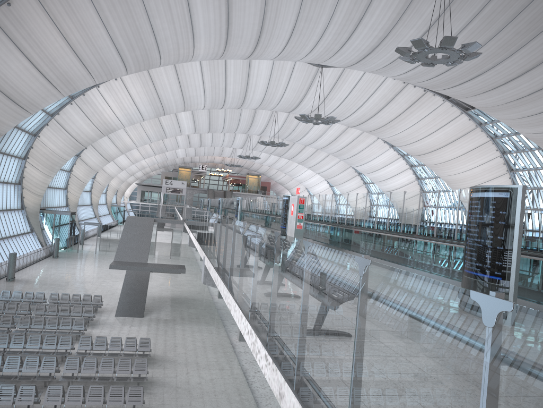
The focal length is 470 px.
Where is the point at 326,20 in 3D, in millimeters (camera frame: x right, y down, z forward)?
(3191, -10549, 27077)

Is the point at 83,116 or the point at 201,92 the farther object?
the point at 201,92

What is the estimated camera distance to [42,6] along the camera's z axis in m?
21.9

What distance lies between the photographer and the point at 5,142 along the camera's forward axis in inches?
1371

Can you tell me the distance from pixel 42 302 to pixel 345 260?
82.9 feet

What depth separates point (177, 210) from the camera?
5829 cm

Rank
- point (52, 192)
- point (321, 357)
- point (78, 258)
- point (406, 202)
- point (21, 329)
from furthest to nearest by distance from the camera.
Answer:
point (52, 192) > point (78, 258) > point (21, 329) > point (406, 202) > point (321, 357)

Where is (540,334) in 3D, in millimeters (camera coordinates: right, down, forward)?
(692, 336, 1210)

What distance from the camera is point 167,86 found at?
41952mm

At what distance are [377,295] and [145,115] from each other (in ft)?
151

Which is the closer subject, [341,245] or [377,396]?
[377,396]

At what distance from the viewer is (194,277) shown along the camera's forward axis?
3951cm

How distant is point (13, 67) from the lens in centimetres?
2379

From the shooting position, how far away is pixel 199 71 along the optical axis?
135 ft

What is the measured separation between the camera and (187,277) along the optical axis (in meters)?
38.9

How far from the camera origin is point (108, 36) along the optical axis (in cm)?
2474

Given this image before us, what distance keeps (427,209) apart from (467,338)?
12.6 meters

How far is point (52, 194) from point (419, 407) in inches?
2249

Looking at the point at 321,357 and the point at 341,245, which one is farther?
the point at 341,245

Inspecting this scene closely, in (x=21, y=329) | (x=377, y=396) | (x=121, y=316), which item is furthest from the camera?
(x=121, y=316)

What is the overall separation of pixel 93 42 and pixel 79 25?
51.1 inches

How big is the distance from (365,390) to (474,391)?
822 mm

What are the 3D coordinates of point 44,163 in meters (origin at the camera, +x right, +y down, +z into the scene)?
(-20.56, -3.62, 42.56)
